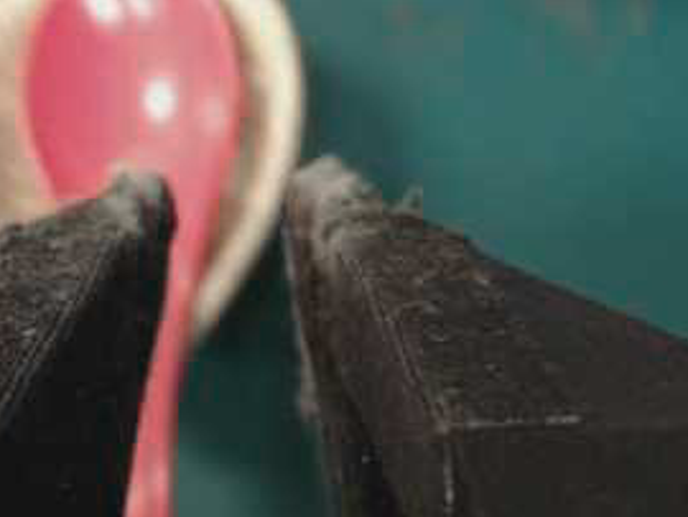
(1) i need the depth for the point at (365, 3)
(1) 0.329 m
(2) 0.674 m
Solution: 1
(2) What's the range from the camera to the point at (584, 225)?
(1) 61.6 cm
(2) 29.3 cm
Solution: 2
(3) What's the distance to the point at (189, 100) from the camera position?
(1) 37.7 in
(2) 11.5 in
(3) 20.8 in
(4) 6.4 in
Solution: 2
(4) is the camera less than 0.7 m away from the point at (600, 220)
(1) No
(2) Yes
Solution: 2
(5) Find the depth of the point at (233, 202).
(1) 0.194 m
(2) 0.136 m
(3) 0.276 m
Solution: 3
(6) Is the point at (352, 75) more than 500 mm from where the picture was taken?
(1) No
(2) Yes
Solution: 1
